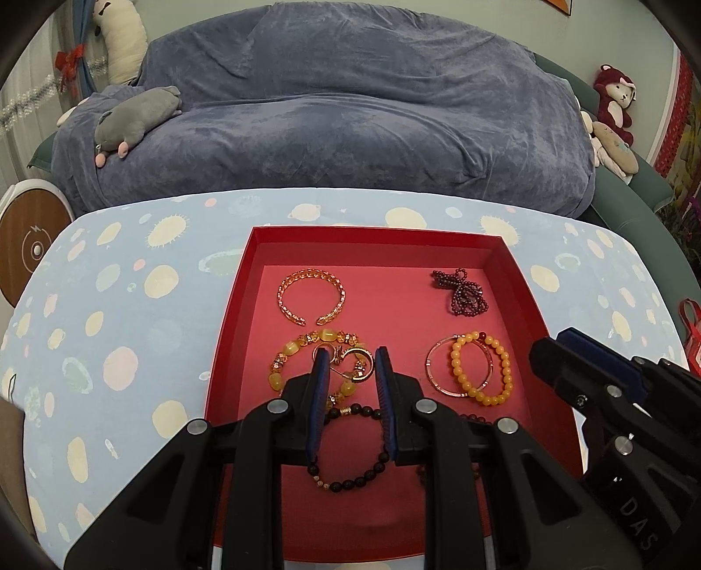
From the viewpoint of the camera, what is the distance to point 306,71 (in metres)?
0.811

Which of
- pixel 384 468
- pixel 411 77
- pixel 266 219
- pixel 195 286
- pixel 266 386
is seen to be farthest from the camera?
pixel 411 77

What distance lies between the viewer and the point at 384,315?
9.06 inches

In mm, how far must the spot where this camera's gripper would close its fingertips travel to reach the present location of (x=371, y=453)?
86

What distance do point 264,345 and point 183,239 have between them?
18.8cm

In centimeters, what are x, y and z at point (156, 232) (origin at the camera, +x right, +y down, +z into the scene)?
(-26.3, -7.1, 29.0)

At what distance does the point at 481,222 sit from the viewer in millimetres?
331

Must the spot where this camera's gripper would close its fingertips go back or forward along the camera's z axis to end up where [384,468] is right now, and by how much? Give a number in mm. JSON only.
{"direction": "forward", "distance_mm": 19}

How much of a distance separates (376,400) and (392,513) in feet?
0.284

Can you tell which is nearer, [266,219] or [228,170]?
[266,219]

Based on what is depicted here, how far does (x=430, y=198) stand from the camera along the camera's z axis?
0.357 meters

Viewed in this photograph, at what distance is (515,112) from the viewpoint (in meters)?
0.794

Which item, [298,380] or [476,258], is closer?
[298,380]

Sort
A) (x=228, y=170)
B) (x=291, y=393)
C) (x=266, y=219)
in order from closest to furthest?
(x=291, y=393)
(x=266, y=219)
(x=228, y=170)

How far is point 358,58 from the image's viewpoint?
795mm

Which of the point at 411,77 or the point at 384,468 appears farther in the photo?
the point at 411,77

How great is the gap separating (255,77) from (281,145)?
1.815 ft

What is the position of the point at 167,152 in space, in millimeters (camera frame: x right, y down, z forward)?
(-568, -409, 619)

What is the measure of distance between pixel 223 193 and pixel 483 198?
0.773 metres

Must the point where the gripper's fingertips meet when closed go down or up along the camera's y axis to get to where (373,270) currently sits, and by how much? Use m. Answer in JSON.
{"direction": "up", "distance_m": 0.049}

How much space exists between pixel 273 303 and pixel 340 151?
58.9cm

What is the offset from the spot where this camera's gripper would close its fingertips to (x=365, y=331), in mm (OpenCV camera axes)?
(12, 3, 88)

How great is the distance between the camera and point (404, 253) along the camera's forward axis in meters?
0.251

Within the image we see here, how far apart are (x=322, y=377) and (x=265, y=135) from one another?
0.751 m

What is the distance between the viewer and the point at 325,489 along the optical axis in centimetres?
14.0

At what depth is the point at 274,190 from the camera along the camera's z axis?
0.348m

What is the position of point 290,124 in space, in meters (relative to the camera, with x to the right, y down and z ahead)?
(-0.173, -0.460, 0.665)
